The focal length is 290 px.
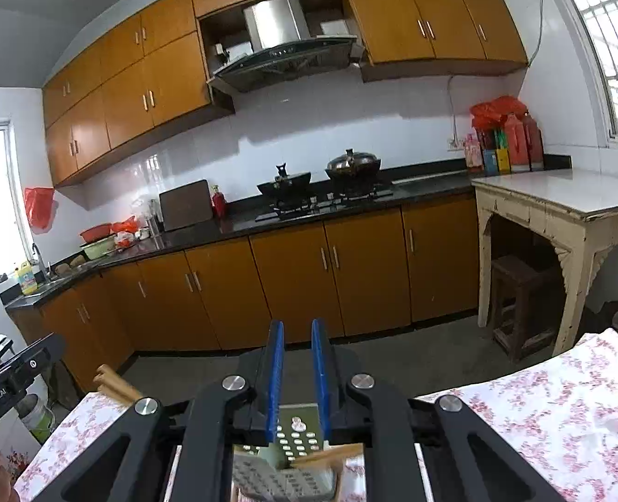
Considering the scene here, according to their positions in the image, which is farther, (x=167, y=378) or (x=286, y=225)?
(x=167, y=378)

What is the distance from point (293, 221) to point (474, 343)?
112.9cm

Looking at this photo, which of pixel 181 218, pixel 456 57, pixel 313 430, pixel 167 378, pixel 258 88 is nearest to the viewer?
pixel 313 430

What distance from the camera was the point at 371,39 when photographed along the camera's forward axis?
1221 mm

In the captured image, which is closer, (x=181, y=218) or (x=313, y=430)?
(x=313, y=430)

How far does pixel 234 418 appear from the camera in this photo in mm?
66

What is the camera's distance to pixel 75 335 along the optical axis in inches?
48.84

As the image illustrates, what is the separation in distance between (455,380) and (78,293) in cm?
214.3

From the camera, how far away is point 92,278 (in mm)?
1500

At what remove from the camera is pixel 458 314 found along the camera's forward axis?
1.471 metres

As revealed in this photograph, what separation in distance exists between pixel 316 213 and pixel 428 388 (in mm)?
963

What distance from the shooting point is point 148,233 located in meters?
1.972

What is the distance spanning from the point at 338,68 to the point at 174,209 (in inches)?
59.95

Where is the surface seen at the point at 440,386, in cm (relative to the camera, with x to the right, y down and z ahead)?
(58.7, 59.7, 107.1)

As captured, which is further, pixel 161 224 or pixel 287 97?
pixel 161 224

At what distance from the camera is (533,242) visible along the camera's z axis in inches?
49.11

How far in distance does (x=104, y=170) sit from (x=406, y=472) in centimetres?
270.4

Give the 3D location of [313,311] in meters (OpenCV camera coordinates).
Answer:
(0.026, 0.325, 1.516)

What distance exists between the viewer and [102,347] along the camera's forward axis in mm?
1447

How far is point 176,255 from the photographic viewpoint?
1469mm

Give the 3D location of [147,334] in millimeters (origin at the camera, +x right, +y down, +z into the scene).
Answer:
(-1105, 572, 1684)

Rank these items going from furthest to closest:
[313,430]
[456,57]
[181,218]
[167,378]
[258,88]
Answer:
1. [181,218]
2. [258,88]
3. [167,378]
4. [456,57]
5. [313,430]

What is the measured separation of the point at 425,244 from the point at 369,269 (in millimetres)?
311
